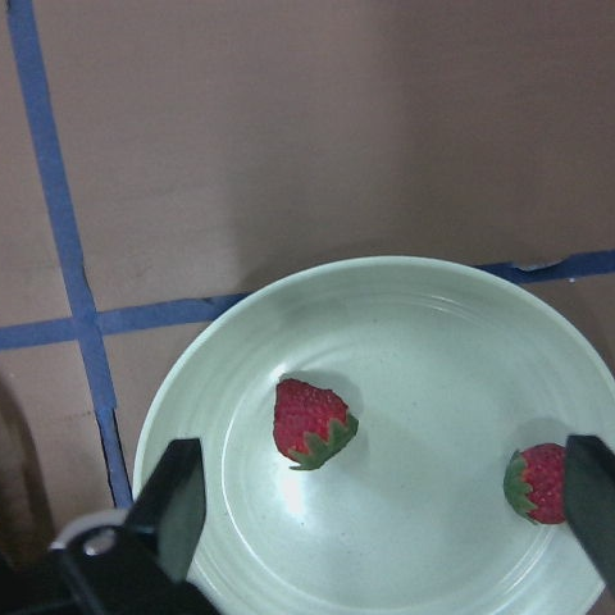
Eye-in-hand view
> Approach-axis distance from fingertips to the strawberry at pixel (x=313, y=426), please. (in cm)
Approx. 5.8 centimeters.
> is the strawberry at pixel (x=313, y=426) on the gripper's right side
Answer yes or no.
No.
